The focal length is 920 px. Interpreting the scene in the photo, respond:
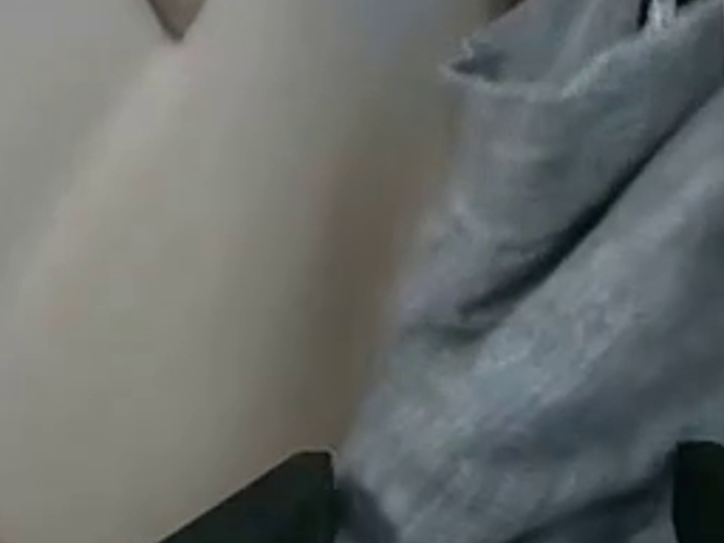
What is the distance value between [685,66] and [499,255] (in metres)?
0.030

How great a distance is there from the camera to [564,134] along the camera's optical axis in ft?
0.340

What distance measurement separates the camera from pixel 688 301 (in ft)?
0.339

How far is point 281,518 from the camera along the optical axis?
8.1 centimetres

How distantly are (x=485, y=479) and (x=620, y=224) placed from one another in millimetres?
34

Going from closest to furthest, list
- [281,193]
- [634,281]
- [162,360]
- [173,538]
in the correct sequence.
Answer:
[173,538] < [634,281] < [162,360] < [281,193]

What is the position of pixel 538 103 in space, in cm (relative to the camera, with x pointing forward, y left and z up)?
(10.3, -2.0, 1.9)

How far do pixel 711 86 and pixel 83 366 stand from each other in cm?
8.0

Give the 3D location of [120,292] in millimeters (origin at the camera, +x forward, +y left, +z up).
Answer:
(117, 30, -3)

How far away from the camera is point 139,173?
0.389ft

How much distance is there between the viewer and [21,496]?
10.7 cm

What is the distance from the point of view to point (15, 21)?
0.102 metres

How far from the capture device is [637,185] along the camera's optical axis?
10.5 cm

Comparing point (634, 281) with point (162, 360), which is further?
point (162, 360)

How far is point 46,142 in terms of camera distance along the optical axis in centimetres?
10.6

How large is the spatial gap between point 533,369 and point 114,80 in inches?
2.37

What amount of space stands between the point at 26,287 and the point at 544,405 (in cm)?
6.0

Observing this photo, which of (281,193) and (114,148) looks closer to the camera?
(114,148)

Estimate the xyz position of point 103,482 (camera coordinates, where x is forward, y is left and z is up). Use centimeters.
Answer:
(11.7, 3.3, -2.7)

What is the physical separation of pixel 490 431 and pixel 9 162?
0.061 m

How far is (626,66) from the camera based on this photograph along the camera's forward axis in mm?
100

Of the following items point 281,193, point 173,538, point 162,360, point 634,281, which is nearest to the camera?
point 173,538
